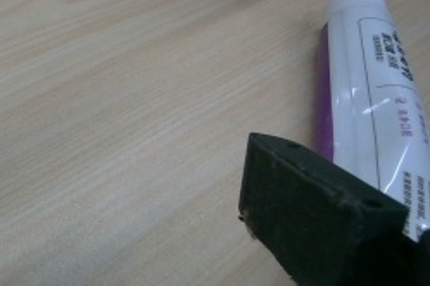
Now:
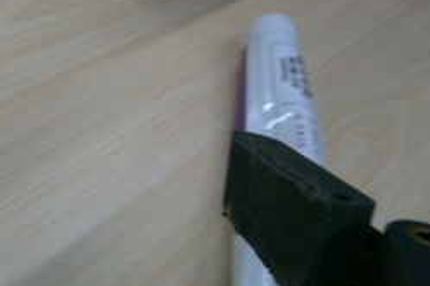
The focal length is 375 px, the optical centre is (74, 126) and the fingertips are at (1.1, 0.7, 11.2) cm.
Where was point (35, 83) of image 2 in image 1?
[93, 66]
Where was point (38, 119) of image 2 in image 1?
[98, 104]
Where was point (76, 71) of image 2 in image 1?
[136, 53]
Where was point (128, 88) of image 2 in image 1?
[193, 71]
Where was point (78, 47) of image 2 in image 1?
[137, 28]
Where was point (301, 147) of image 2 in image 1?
[407, 135]
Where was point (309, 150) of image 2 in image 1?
[418, 139]
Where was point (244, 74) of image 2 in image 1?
[327, 55]
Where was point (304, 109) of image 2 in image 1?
[406, 92]
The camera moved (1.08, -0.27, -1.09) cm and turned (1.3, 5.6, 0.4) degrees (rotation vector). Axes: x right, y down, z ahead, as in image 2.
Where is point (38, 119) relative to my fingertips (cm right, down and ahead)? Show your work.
Match in image 1: (98, 104)
Lens distortion: small
Corrected for the turn = (98, 104) rotated by (-1.3, -5.6, -0.4) degrees = (61, 113)
Shift in x = 61 - 38 = 23 px
Pixels from centre = 61 - 74 = -13 px
Depth = (focal length * move right - pixels from centre * move ahead) / shift = (375 * 1.08 - (-13) * (-1.09)) / 23 = (405 - 14.17) / 23 = 390.83 / 23 = 17.0 cm
Right of the camera = (x - centre x) * depth / focal length = (38 - 74) * 17.0 / 375 = -1.6 cm
Down from the camera = (y - centre y) * depth / focal length = (119 - 126) * 17.0 / 375 = -0.3 cm
From the fingertips = (right, down, depth) - fingertips = (-1.6, -0.3, 17.0) - (1.1, 0.7, 11.2) = (-2.7, -1.0, 5.8) cm
Would closing now pinch that exact spot? no
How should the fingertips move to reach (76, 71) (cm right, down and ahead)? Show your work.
Match in image 1: (136, 53)
Lens distortion: small
Corrected for the turn = (136, 53) rotated by (-1.3, -5.6, -0.4) degrees = (98, 62)
Shift in x = 98 - 76 = 22 px
Pixels from centre = 98 - 74 = 24 px
Depth = (focal length * move right - pixels from centre * move ahead) / shift = (375 * 1.08 - 24 * (-1.09)) / 22 = (405 - (-26.16)) / 22 = 431.16 / 22 = 19.6 cm
Right of the camera = (x - centre x) * depth / focal length = (76 - 74) * 19.6 / 375 = 0.1 cm
Down from the camera = (y - centre y) * depth / focal length = (71 - 126) * 19.6 / 375 = -2.9 cm
From the fingertips = (right, down, depth) - fingertips = (0.1, -2.9, 19.6) - (1.1, 0.7, 11.2) = (-1.0, -3.6, 8.4) cm
Would closing now pinch that exact spot? no
